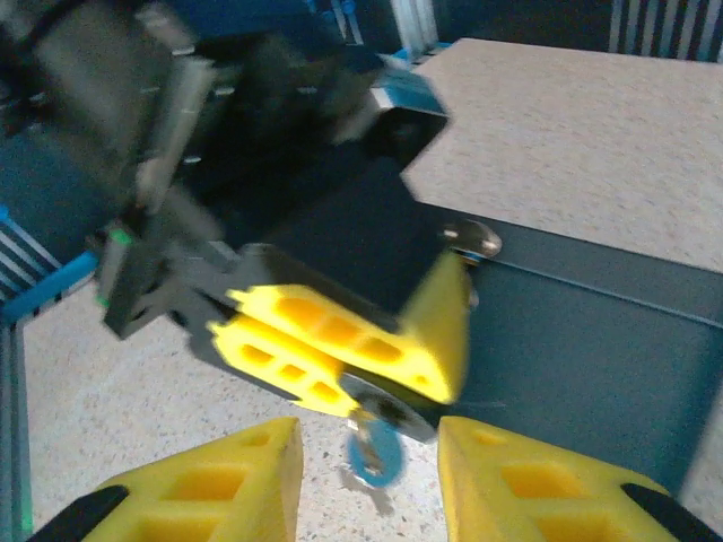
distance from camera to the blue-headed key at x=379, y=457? 12.0 centimetres.
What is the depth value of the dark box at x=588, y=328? 13.5 centimetres.
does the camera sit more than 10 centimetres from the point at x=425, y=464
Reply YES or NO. YES.
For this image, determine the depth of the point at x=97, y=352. 42.4 centimetres.
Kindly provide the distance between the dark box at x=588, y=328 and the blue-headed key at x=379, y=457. 7.4 centimetres.
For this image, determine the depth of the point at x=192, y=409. 33.8 centimetres.
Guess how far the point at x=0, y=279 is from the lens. 55.6 centimetres.
